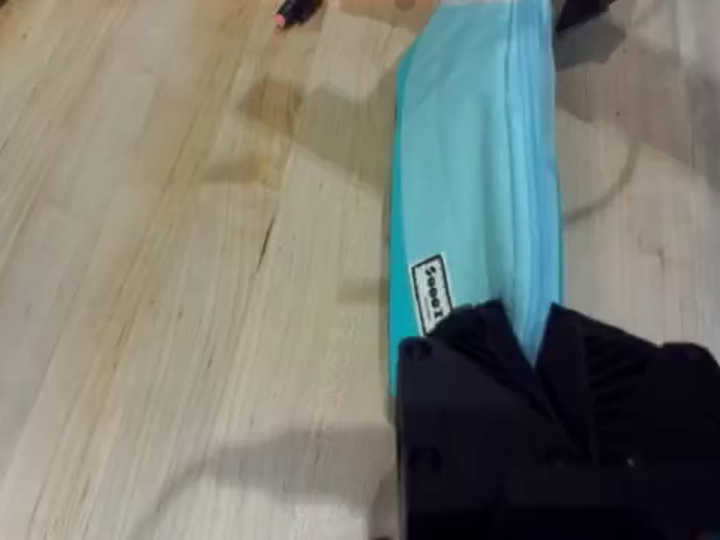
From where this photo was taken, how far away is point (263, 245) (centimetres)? 30
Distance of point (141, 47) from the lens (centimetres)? 36
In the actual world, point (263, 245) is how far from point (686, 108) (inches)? 10
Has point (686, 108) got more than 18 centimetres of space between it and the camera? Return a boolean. True
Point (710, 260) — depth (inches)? 11
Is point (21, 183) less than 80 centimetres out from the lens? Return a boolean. True
